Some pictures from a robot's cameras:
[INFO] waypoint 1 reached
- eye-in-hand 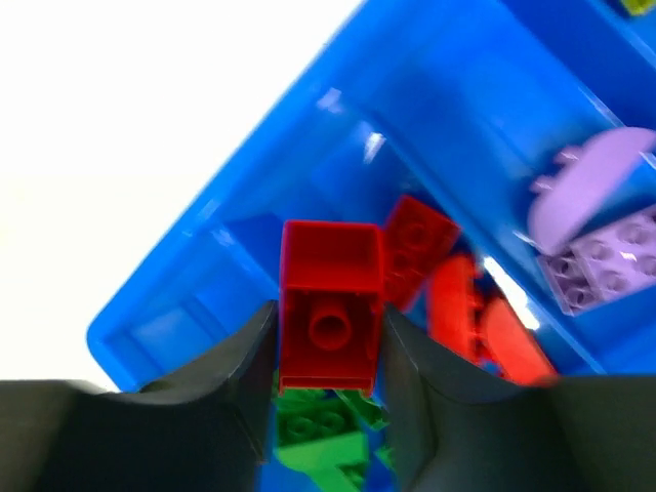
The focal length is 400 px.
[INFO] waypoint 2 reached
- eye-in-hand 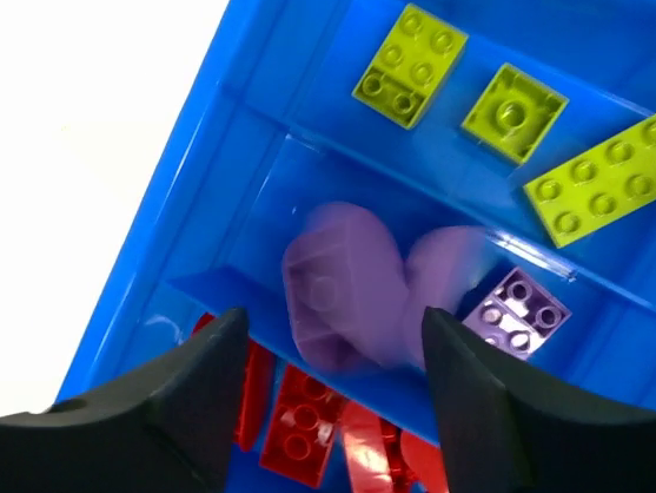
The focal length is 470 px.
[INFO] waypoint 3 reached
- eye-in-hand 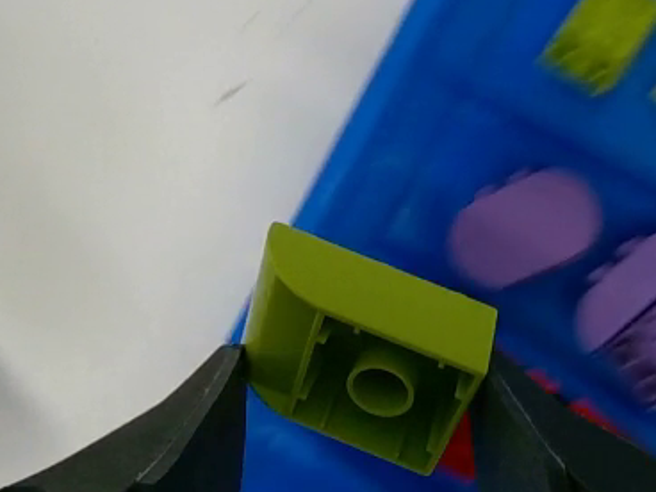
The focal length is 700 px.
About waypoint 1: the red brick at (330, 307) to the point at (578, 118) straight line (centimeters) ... 16.0
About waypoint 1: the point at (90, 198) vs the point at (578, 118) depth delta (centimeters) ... 9.1
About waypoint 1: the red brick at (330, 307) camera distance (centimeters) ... 12.7
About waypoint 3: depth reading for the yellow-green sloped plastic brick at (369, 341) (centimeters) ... 13.6
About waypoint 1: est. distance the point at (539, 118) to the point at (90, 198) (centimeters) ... 29.1
